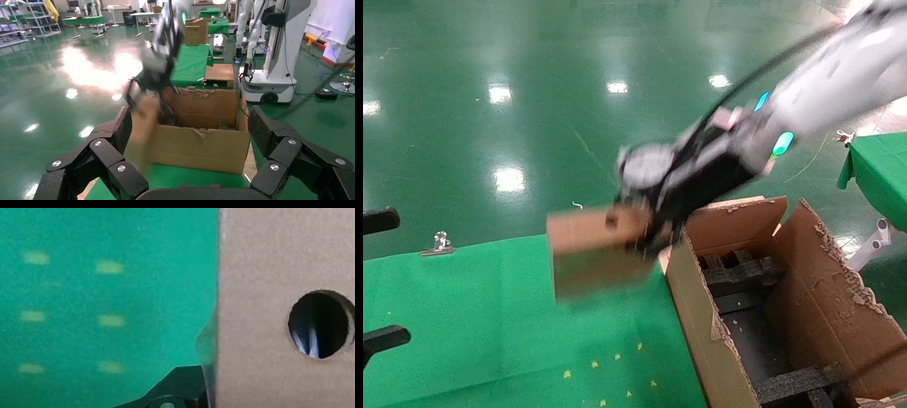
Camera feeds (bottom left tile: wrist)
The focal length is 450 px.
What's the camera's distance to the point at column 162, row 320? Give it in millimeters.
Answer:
about 511 millimeters
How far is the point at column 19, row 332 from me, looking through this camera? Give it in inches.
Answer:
about 19.8 inches
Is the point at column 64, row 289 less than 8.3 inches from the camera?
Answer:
no
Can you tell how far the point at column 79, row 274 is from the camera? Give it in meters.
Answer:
about 0.518 meters
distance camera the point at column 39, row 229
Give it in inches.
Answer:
about 20.8 inches
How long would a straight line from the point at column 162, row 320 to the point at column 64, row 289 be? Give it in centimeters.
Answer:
about 10.6 centimeters
